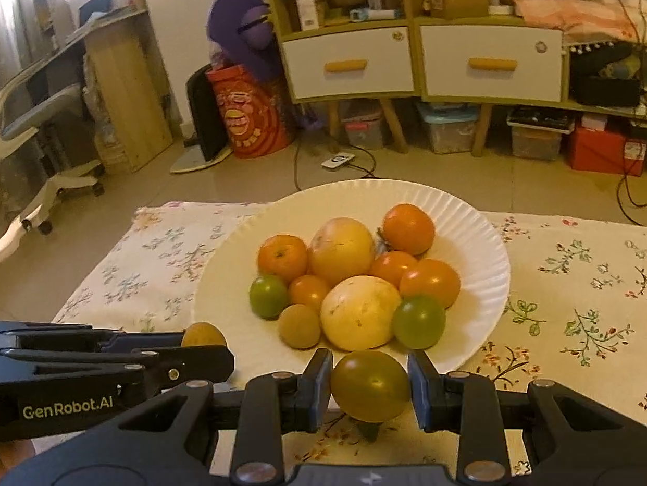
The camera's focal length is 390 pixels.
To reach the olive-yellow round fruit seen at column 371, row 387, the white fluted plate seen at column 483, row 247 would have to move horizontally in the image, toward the left.
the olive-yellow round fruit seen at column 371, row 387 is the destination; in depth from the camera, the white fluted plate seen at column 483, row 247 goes closer
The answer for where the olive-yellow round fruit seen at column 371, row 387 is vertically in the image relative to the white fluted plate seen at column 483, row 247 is down.
